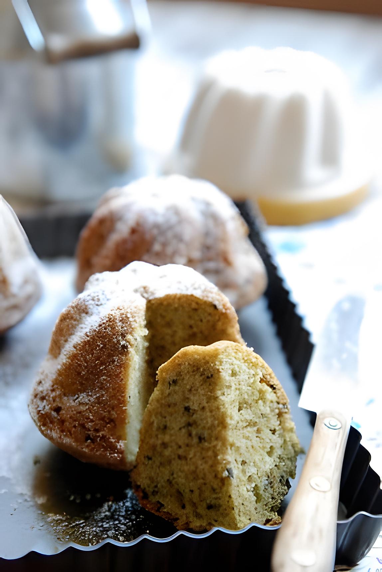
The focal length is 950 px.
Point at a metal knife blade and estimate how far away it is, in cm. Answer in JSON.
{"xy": [335, 360], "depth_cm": 44.3}
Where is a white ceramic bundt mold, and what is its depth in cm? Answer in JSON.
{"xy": [276, 133], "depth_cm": 64.3}
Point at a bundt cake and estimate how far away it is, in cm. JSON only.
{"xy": [121, 356], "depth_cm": 41.5}
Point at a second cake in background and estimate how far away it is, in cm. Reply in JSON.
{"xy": [172, 235], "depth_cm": 50.7}
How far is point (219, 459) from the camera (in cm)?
38.8
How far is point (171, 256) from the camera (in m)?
0.502
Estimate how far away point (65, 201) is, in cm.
65.8
